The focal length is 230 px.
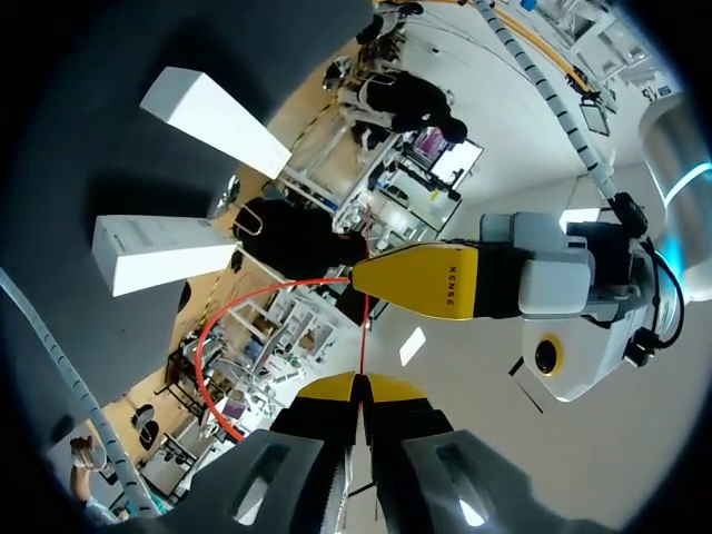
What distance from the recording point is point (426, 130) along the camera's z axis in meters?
1.99

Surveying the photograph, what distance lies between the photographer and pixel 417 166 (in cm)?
284.9

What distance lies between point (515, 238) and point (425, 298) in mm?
44

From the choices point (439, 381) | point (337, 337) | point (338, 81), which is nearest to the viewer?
point (338, 81)

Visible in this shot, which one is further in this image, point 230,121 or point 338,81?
point 338,81

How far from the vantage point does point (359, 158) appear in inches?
146.05

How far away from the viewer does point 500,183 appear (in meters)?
3.58

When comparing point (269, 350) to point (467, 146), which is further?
point (269, 350)

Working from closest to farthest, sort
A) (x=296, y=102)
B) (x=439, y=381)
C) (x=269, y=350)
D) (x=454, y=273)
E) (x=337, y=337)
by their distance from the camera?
(x=454, y=273)
(x=296, y=102)
(x=439, y=381)
(x=269, y=350)
(x=337, y=337)

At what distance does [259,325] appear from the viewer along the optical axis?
14.169 feet

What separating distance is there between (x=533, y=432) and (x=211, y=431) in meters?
2.95

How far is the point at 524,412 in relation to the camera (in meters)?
1.15

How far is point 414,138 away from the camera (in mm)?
2055

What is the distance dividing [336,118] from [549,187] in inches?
118.92

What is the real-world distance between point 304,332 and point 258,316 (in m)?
0.97

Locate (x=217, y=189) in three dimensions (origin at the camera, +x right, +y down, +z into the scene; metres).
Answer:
(-0.305, -0.174, 0.406)

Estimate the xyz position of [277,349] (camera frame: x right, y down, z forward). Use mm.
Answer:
(-1860, 1713, 4738)

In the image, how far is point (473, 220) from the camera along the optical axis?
476.5 cm

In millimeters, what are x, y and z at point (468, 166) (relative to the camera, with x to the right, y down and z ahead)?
(1076, -1065, 2019)

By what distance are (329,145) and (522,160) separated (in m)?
2.67

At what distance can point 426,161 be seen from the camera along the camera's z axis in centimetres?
277.9

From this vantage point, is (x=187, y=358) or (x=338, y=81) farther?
(x=187, y=358)

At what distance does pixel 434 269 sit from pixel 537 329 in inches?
4.47
